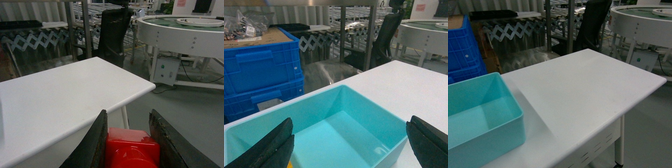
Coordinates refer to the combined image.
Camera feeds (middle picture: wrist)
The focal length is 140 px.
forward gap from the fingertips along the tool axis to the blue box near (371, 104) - 0.217 m
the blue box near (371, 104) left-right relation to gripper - right
